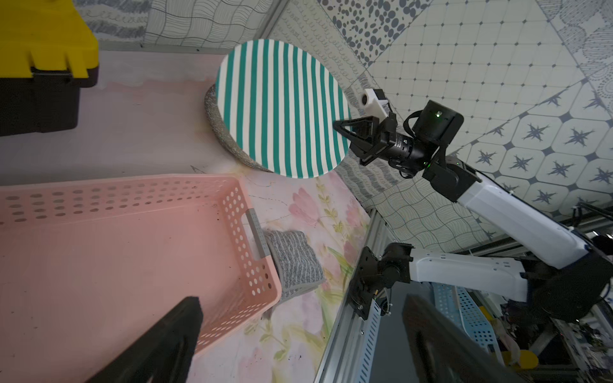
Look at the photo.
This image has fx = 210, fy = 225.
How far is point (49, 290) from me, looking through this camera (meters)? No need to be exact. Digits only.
0.24
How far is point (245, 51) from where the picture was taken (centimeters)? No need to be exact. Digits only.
37
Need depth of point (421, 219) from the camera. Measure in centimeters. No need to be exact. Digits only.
79
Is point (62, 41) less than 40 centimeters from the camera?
Yes
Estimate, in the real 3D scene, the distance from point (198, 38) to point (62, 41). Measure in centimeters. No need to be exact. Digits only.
46
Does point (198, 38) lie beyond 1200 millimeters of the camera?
No
